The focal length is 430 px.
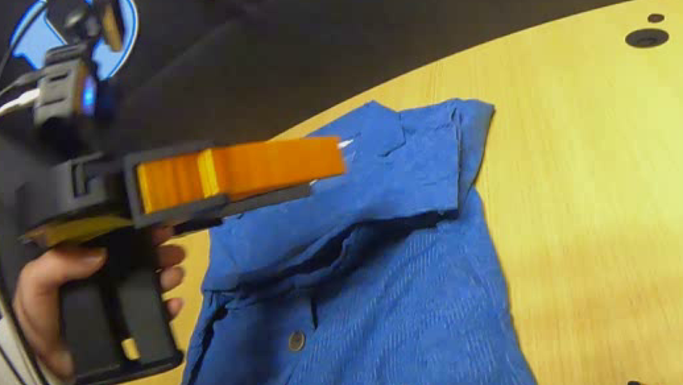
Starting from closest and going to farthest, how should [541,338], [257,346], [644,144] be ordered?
[541,338]
[644,144]
[257,346]

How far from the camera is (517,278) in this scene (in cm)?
28.1

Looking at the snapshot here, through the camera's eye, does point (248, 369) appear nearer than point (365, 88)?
Yes

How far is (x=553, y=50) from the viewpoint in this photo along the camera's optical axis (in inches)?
19.05

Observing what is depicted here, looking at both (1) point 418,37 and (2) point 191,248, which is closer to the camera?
(1) point 418,37

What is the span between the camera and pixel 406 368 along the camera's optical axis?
0.895 feet

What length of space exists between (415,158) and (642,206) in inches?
9.26

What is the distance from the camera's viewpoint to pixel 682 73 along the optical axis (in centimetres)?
31.8

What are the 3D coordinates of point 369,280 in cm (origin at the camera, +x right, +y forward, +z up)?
(2.3, 36.0, -8.5)

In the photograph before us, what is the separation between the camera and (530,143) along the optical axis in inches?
14.94

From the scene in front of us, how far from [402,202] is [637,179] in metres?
0.196

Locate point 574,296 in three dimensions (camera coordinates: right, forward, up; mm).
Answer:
(152, 241, -79)

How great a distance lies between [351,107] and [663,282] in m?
0.577

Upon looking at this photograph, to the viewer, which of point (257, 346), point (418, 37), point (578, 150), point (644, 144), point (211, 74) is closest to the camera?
point (644, 144)

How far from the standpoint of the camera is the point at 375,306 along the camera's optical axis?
1.080 ft

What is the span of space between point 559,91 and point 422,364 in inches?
14.06

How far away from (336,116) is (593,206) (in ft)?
1.635

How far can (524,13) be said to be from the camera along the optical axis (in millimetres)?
534

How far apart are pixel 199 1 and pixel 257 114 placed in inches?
10.66

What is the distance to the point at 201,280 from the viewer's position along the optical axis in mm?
622

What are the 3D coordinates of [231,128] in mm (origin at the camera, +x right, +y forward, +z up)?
(-225, 808, 140)

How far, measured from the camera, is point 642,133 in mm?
298

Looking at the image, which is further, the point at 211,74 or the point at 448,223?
the point at 211,74
